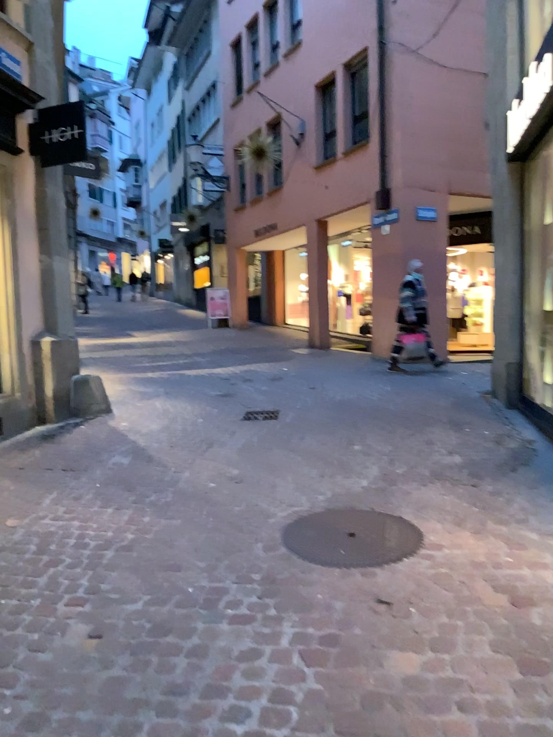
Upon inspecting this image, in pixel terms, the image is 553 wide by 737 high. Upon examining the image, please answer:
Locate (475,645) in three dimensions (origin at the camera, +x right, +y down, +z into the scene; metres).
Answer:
(0.69, 0.98, 2.10)

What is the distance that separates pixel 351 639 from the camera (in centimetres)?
219

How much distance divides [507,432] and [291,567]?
111 inches

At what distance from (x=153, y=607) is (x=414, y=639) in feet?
3.43

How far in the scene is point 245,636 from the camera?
226 cm

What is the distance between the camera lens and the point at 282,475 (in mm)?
4094

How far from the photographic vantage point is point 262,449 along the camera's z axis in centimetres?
463

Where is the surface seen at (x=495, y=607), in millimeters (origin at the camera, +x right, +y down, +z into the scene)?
(836, 938, 2330)

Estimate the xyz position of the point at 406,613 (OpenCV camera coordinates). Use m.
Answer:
(0.50, 0.96, 2.34)

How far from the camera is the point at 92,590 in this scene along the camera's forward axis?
2.66 m

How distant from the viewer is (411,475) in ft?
13.0

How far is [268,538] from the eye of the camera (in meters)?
3.12

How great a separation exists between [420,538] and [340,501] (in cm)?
68

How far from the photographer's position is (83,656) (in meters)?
2.19

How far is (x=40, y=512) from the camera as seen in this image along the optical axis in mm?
3600

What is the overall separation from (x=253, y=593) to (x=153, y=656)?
1.78 feet

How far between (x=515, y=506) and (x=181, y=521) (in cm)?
183
